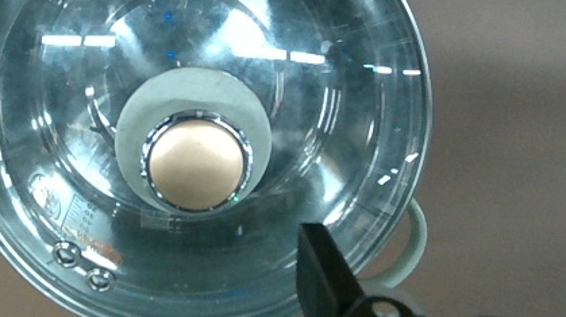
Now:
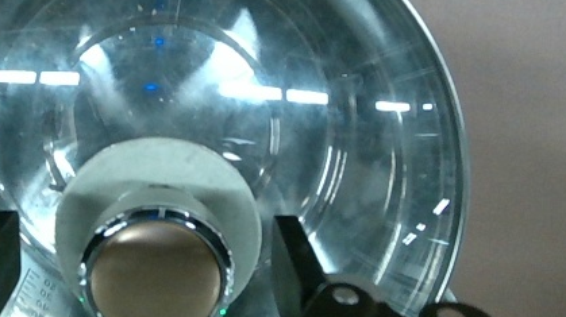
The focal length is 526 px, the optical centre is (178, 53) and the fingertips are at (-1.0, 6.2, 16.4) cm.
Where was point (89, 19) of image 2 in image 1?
out of view
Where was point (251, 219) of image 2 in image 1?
[265, 130]
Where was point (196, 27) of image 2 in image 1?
out of view
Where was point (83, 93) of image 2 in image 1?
[119, 51]
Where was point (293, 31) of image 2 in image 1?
[297, 0]
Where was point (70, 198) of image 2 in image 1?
[129, 112]
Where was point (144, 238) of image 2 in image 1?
[188, 133]
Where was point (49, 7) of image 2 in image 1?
out of view
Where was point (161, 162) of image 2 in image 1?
[198, 85]
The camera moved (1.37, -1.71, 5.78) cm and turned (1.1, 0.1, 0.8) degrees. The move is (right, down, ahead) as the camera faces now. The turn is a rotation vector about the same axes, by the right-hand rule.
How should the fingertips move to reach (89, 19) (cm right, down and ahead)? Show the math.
Match in image 1: out of view, so can't triangulate
Estimated depth: about 25.6 cm
Right of the camera = (x - centre x) * depth / focal length = (89 - 178) * 25.6 / 526 = -4.3 cm
Down from the camera = (y - centre y) * depth / focal length = (19 - 53) * 25.6 / 526 = -1.7 cm
From the fingertips = (right, down, depth) - fingertips = (-4.3, -1.7, 25.6) - (-1.0, 6.2, 16.4) = (-3.3, -7.9, 9.2) cm
Would closing now pinch that exact spot? no
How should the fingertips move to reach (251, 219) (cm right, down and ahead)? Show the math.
Match in image 1: (265, 130)
Lens distortion: small
Without the rotation = (265, 130) rotated by (-1.1, -0.1, -0.8) degrees = (265, 139)
Disparity in y = 139 - 219 = -80 px
Pixels from centre = 139 - 53 = 86 px
Depth = (focal length * move down - pixels from centre * move ahead) / disparity = (526 * (-1.71) - 86 * 5.78) / (-80) = (-899.46 - 497.08) / (-80) = -1396.54 / (-80) = 17.5 cm
Right of the camera = (x - centre x) * depth / focal length = (251 - 178) * 17.5 / 526 = 2.4 cm
Down from the camera = (y - centre y) * depth / focal length = (219 - 53) * 17.5 / 526 = 5.5 cm
From the fingertips = (right, down, depth) - fingertips = (2.4, 5.5, 17.5) - (-1.0, 6.2, 16.4) = (3.4, -0.7, 1.1) cm
Would closing now pinch that exact spot? maybe
